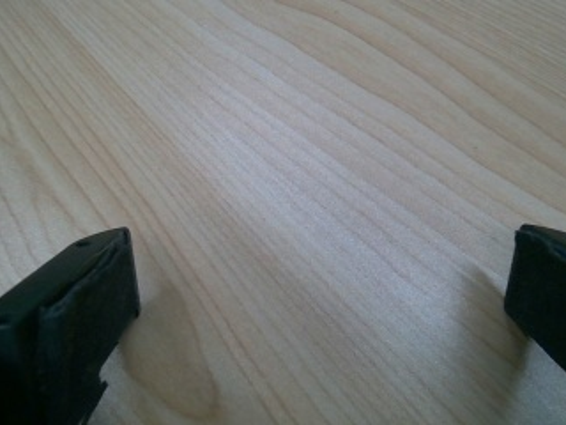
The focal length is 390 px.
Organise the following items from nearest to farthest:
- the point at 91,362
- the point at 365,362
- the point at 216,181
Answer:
the point at 91,362 → the point at 365,362 → the point at 216,181

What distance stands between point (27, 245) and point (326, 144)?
88 mm

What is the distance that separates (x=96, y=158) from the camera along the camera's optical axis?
0.115 metres

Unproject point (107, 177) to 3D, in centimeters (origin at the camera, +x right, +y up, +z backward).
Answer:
(-5.1, 1.0, -11.2)

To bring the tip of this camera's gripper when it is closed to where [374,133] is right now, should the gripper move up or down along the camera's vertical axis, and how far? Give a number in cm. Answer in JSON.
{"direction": "up", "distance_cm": 3.3}

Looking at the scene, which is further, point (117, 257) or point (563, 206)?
point (563, 206)

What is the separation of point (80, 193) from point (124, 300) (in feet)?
0.153

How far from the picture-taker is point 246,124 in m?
0.120

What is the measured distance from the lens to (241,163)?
11.4 cm

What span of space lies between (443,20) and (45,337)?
0.519ft

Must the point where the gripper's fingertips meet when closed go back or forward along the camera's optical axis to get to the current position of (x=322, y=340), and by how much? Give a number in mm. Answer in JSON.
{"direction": "back", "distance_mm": 21}

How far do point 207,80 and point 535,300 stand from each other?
0.111 meters

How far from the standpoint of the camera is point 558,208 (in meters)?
0.108

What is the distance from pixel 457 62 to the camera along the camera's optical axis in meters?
0.134

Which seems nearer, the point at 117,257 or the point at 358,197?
the point at 117,257

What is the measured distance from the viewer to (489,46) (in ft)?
0.451

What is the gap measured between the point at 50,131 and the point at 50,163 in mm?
12

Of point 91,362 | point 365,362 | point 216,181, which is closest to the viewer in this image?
point 91,362

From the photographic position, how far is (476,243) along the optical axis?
0.103 metres

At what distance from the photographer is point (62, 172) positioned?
0.112 meters

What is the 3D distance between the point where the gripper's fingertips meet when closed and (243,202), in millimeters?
24

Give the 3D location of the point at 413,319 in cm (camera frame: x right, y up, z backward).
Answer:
(3.2, -2.6, -9.4)

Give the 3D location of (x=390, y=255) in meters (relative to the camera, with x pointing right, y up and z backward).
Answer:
(0.028, -0.011, -0.101)

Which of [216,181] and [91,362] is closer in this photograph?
[91,362]

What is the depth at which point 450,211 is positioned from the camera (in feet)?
0.351

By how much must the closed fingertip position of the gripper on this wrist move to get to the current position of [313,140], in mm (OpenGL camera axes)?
(0, 30, -5)
